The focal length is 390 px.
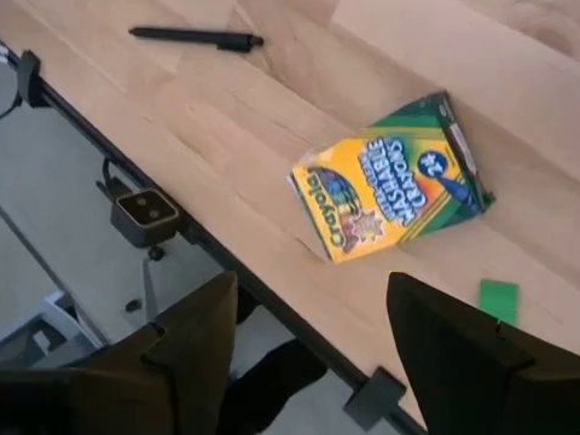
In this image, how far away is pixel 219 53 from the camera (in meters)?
0.31

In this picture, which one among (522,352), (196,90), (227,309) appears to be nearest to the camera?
(522,352)

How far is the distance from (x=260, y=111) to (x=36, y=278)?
8.835ft

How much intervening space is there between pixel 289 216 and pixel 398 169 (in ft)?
0.34

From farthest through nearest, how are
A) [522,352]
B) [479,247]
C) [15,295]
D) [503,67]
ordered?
[15,295] → [479,247] → [503,67] → [522,352]

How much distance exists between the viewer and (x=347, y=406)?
1.037 ft

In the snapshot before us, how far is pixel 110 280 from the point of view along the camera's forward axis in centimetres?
197.4

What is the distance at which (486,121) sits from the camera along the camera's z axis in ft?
0.73

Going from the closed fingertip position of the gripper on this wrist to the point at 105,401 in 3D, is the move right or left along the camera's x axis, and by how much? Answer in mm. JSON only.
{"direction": "left", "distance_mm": 26}

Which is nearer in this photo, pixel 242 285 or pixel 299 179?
pixel 299 179

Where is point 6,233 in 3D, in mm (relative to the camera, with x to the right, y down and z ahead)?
(-1875, 107, 2525)

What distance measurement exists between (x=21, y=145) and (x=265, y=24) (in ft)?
7.88

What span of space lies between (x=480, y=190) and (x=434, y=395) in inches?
6.47

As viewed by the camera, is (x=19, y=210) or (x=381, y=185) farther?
(x=19, y=210)

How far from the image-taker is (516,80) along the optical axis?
0.21m

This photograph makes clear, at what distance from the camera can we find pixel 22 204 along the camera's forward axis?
90.82 inches

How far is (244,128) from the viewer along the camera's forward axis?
12.31 inches

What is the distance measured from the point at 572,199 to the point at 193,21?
29.0 cm

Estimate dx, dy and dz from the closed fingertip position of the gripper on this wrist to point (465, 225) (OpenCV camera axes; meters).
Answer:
(0.100, -0.015, 0.134)

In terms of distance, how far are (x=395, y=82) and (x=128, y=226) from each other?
0.792ft

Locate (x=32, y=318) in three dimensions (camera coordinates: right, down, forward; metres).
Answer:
(-0.855, 0.334, 1.264)

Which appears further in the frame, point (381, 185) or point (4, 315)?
point (4, 315)

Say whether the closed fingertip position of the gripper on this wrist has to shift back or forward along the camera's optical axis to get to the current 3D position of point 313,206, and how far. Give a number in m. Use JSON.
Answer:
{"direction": "forward", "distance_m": 0.155}

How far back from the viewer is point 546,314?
23.1 cm

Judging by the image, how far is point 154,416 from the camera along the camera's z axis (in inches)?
2.03

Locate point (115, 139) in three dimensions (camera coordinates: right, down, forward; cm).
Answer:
(-18.1, -8.1, 40.1)

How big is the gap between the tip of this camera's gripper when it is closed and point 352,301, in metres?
0.20
